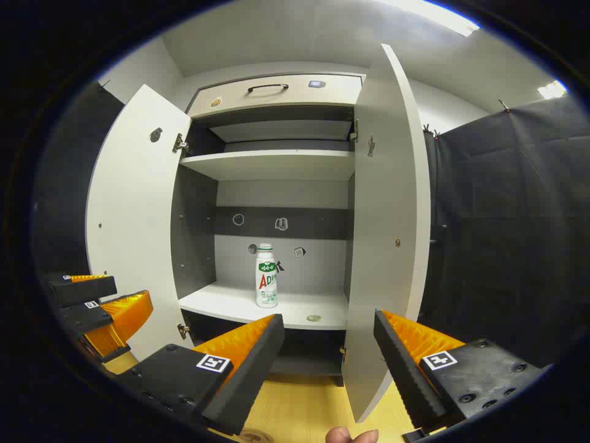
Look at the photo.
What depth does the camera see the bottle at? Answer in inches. Approximately 20.5 in.
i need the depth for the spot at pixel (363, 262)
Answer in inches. Approximately 12.7 in.
